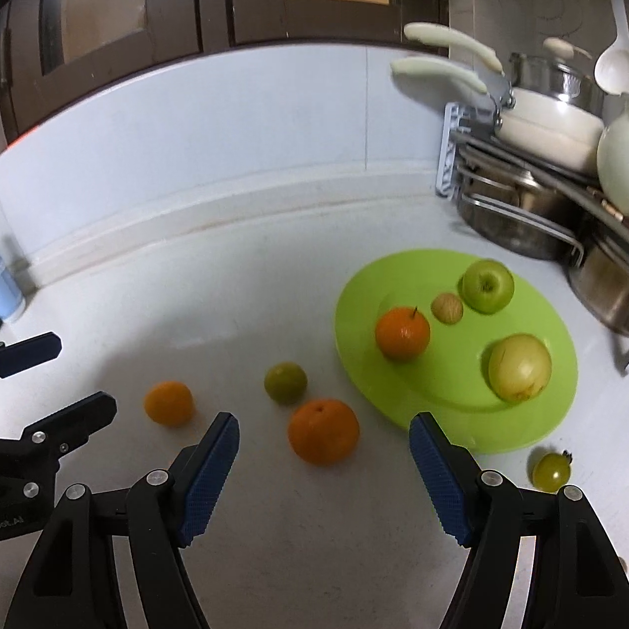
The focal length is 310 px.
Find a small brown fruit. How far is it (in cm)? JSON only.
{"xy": [447, 308], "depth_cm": 24.0}
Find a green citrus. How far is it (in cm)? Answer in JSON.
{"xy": [285, 381], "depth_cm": 19.8}
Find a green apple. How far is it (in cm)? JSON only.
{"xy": [488, 285], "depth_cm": 23.4}
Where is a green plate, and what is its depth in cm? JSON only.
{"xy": [543, 418], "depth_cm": 17.0}
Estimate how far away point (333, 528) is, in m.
0.151
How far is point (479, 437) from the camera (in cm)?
16.8
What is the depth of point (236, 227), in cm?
39.0
